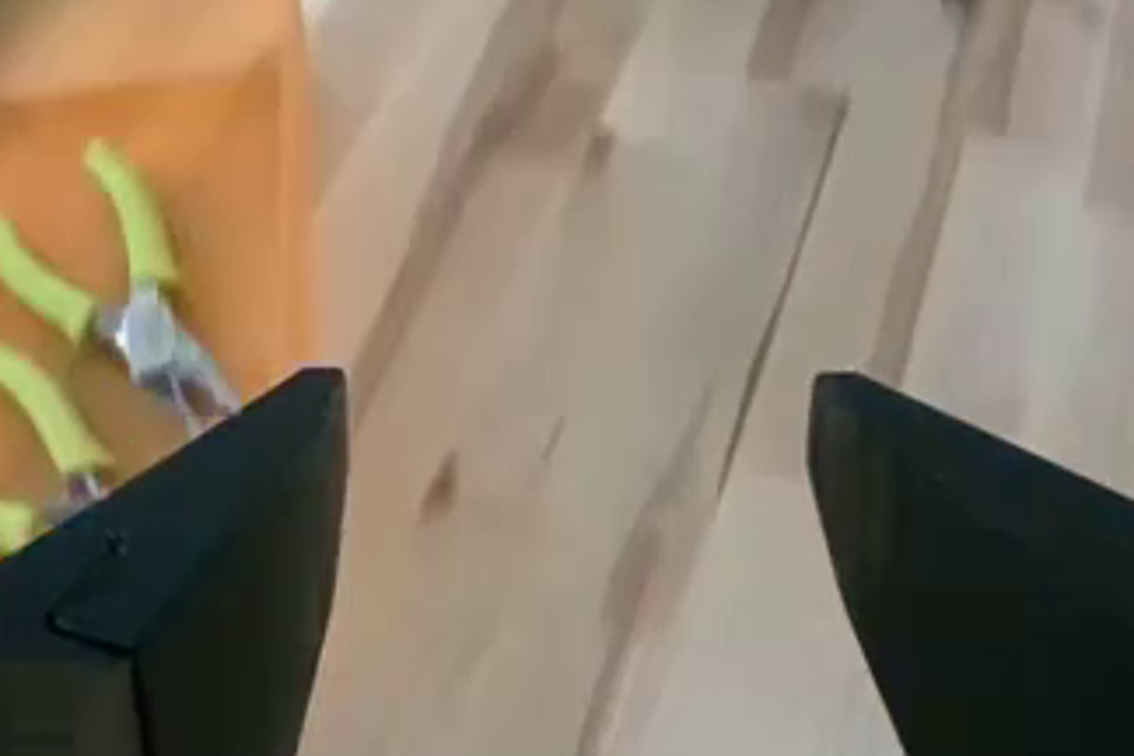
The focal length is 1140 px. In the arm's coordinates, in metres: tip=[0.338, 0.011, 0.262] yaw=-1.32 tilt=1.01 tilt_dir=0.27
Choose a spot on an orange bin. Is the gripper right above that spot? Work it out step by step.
Orange bin: pixel (120, 43)
Where the gripper would land: below the image
Error right in the image ~ -0.164 m
Error up in the image ~ 0.287 m
Image right, in the arm's axes = (cos(yaw), sin(yaw)) = (cos(-1.32), sin(-1.32)) = (0.248, -0.969)
Image up, in the arm's axes = (-sin(yaw), cos(yaw)) = (0.969, 0.248)
Move = error right * image right + error up * image up = -0.164 * (0.248, -0.969) + 0.287 * (0.969, 0.248) = (0.237, 0.230) m
New position = tip + move = (0.338, 0.011) + (0.237, 0.230) = (0.575, 0.241) m
Distance to move = sqrt(0.237**2 + 0.230**2) = 0.330 m
Lined up (within 0.02 m)? 0.330 >= 0.02, so no
